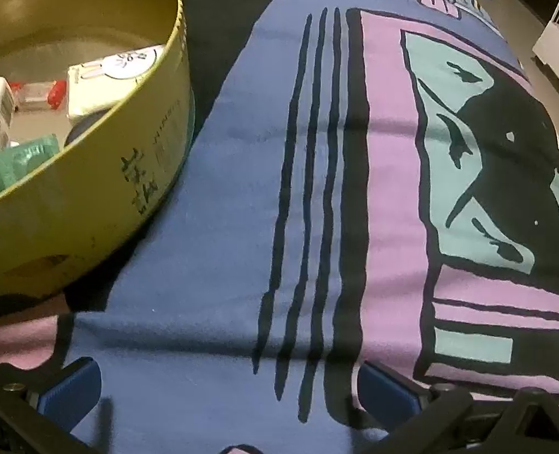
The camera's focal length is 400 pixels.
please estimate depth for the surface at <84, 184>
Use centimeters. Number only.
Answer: 15.5
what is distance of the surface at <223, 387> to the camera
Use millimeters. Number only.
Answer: 169
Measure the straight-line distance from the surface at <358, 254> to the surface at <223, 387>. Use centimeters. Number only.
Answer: 9.2
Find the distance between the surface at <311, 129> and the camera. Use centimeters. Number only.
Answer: 24.8
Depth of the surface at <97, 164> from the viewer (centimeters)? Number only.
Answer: 15.5
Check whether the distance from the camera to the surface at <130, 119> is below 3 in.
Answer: No.
